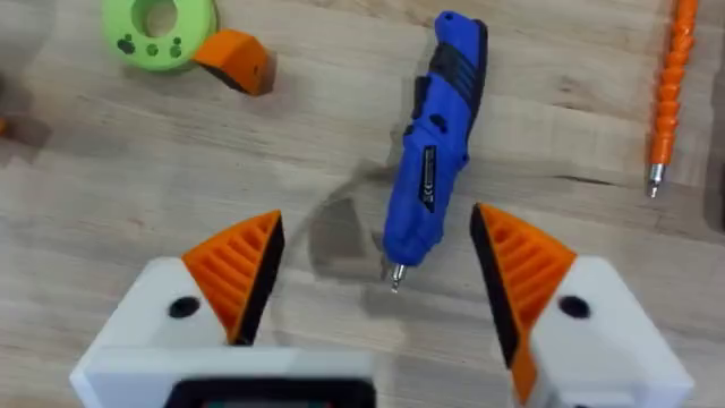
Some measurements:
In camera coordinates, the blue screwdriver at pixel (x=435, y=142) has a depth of 12.5 in.
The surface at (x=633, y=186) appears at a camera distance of 14.2 in.
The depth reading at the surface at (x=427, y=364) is 14.4 in.
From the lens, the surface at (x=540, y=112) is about 14.1 in away.
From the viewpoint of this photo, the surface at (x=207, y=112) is 14.1 in away.
